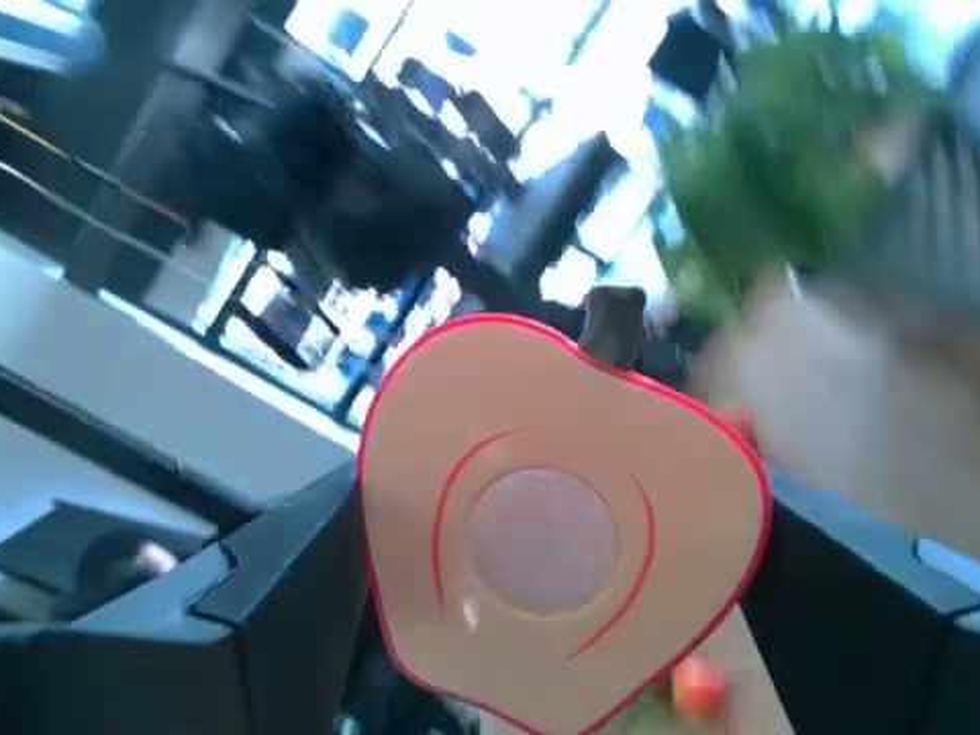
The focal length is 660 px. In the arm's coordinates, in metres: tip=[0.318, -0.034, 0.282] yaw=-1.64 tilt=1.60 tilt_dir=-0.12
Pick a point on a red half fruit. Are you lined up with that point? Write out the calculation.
Red half fruit: at (564, 519)
Going straight down, the gripper lands: right of the image
Gap right in the image ≈ 0.003 m
Gap up in the image ≈ -0.021 m
Image right, in the arm's axes = (cos(yaw), sin(yaw)) = (cos(-1.64), sin(-1.64)) = (-0.069, -0.998)
Image up, in the arm's axes = (-sin(yaw), cos(yaw)) = (0.998, -0.069)
Move = gap right × image right + gap up × image up = 0.003 × (-0.069, -0.998) + (-0.021) × (0.998, -0.069) = (-0.021, -0.002) m
Target = tip + move = (0.318, -0.034) + (-0.021, -0.002) = (0.297, -0.036) m
Distance to move = √((-0.021)² + (-0.002)²) = 0.021 m
Lined up (within 0.02 m)? 0.021 ≥ 0.02, so no
